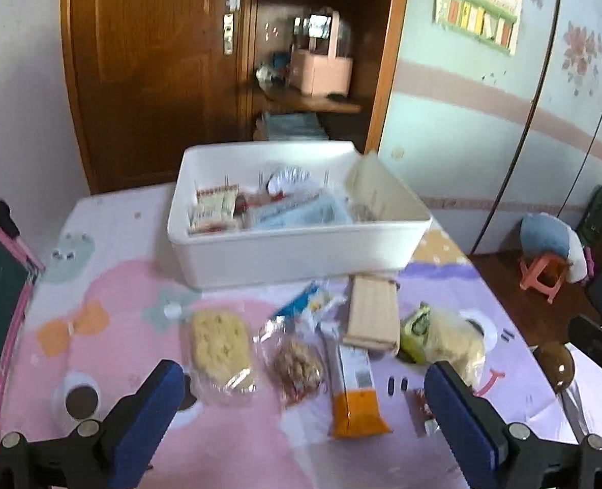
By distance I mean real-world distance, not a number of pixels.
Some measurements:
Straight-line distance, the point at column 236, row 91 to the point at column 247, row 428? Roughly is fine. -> 147 centimeters
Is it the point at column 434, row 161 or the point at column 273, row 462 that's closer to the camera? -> the point at column 273, row 462
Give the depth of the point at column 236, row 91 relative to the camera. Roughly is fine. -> 137 centimeters
